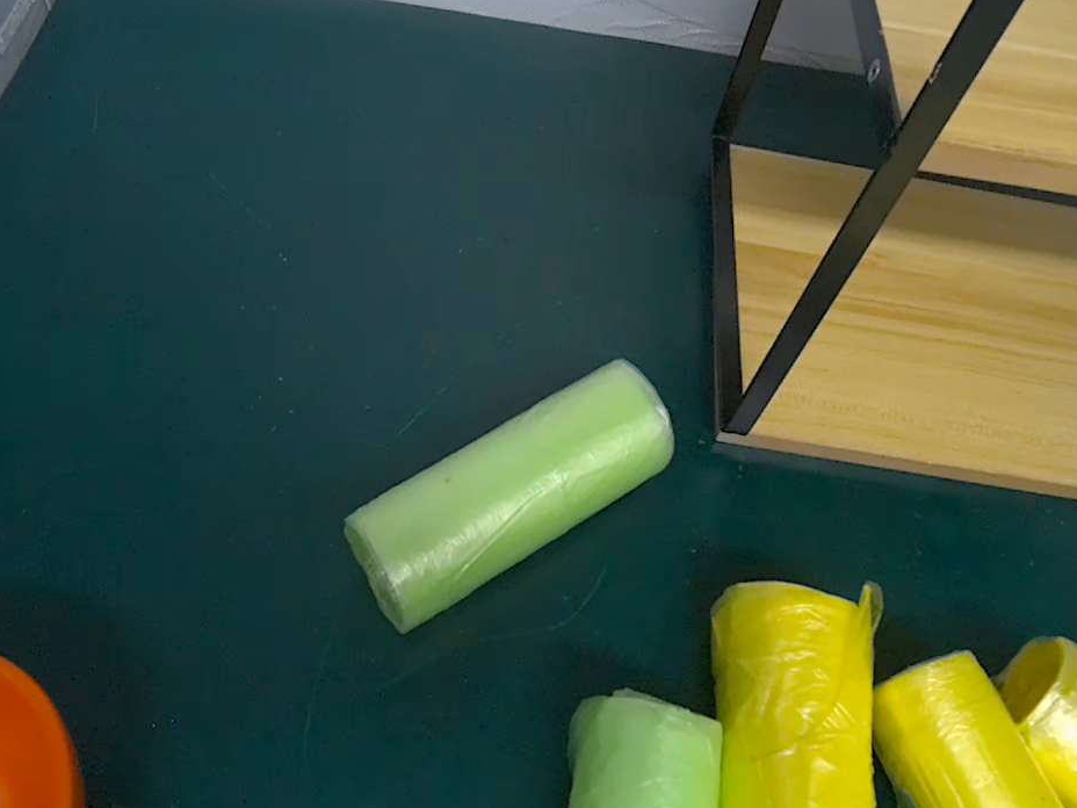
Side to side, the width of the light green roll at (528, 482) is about 4.8cm.
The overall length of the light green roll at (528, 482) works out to 13.6cm.
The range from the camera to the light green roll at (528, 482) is 31.0cm.
